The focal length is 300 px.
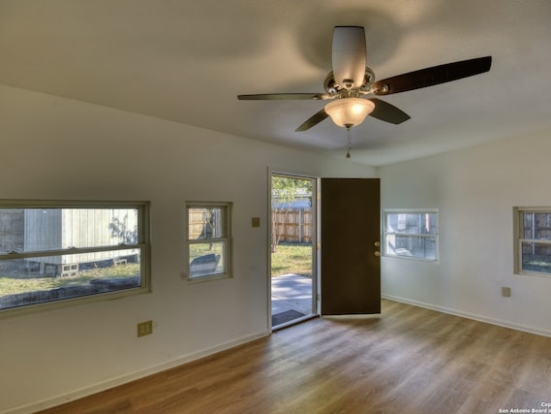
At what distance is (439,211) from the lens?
14.1 feet

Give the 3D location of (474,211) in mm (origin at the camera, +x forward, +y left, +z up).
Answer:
(3961, -2621, -65)

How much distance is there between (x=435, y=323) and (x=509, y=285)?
3.26 feet

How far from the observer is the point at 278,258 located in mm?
7708

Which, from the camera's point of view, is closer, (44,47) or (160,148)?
(44,47)

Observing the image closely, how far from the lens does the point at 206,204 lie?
299cm

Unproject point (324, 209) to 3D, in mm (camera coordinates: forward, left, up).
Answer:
(4008, -662, -40)

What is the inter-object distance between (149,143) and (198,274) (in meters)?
1.32

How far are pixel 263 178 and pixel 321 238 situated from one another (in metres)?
1.22

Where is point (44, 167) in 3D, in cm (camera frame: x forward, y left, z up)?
(207, 163, 28)

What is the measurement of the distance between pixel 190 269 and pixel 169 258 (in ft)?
0.94

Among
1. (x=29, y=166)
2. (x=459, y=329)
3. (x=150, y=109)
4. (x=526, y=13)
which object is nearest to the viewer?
(x=526, y=13)

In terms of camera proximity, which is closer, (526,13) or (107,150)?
(526,13)

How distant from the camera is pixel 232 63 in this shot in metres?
1.75

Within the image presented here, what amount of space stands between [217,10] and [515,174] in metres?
3.95

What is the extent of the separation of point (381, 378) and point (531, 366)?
144 centimetres

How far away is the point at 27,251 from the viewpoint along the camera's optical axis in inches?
81.5

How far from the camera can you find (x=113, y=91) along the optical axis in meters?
2.06

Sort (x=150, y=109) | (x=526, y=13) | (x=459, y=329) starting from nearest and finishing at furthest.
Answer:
(x=526, y=13)
(x=150, y=109)
(x=459, y=329)

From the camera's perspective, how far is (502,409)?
213 centimetres

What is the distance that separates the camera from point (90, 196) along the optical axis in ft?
7.45

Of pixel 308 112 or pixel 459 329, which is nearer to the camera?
pixel 308 112

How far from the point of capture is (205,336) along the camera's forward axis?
2.91 metres
